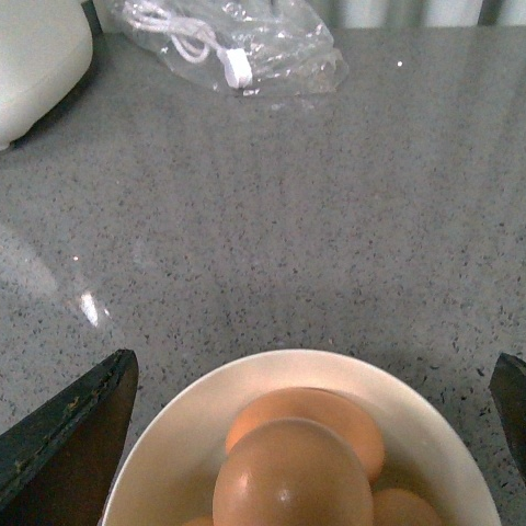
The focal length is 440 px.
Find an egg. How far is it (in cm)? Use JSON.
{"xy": [290, 473], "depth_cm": 12.2}
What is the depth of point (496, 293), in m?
0.23
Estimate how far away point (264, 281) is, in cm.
24.5
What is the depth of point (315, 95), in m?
0.38
